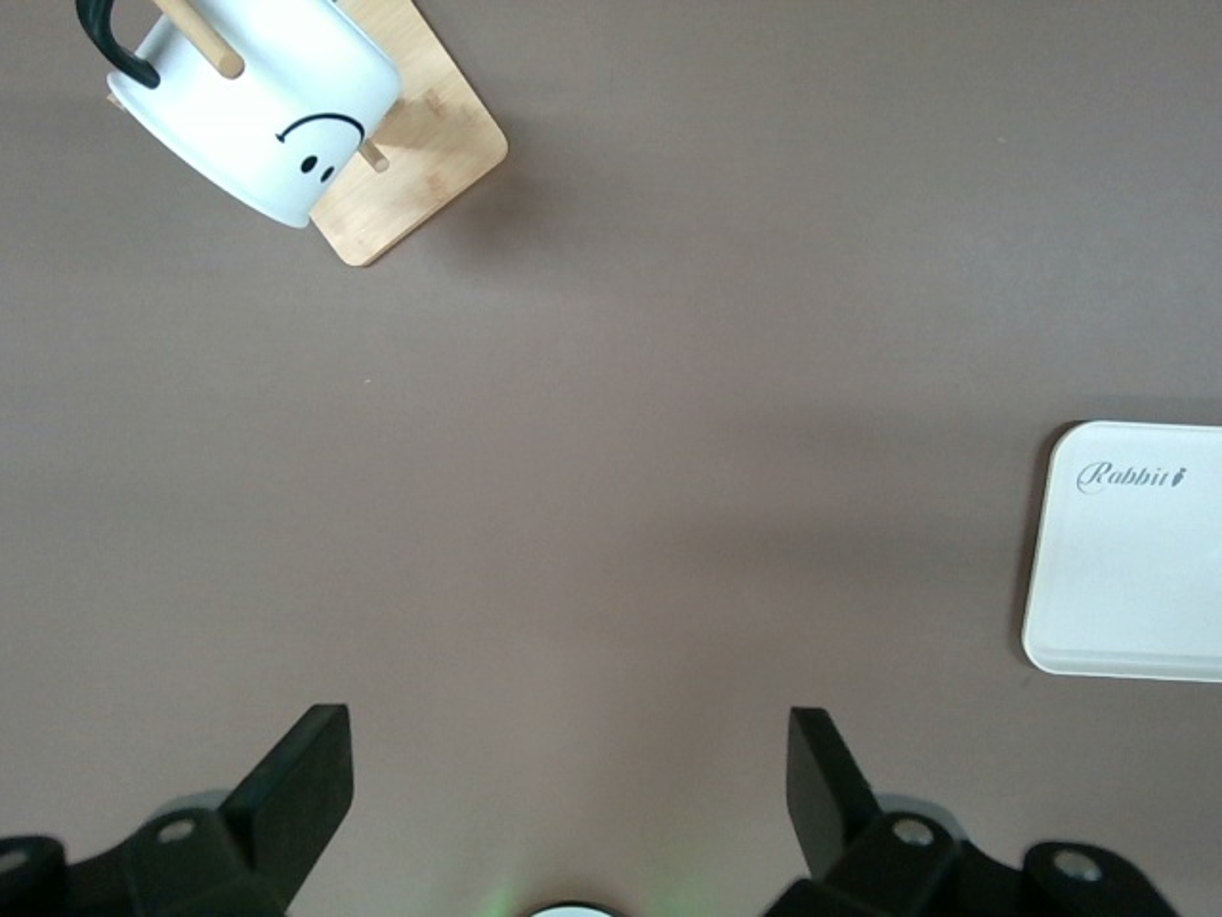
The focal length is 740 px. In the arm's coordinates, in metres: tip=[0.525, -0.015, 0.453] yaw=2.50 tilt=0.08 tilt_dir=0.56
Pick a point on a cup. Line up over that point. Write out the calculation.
Cup: pixel (260, 106)
Where the gripper would land: (620, 452)
Gap right in the image ≈ -0.138 m
Gap up in the image ≈ 0.189 m
Image right, in the arm's axes = (cos(yaw), sin(yaw)) = (cos(2.50), sin(2.50)) = (-0.801, 0.598)
Image up, in the arm's axes = (-sin(yaw), cos(yaw)) = (-0.598, -0.801)
Move = gap right × image right + gap up × image up = -0.138 × (-0.801, 0.598) + 0.189 × (-0.598, -0.801) = (-0.002, -0.234) m
Goal = tip + move = (0.525, -0.015) + (-0.002, -0.234) = (0.523, -0.249) m
Distance to move = √((-0.002)² + (-0.234)²) = 0.234 m
Lined up before moving (within 0.02 m)? 0.234 ≥ 0.02, so no
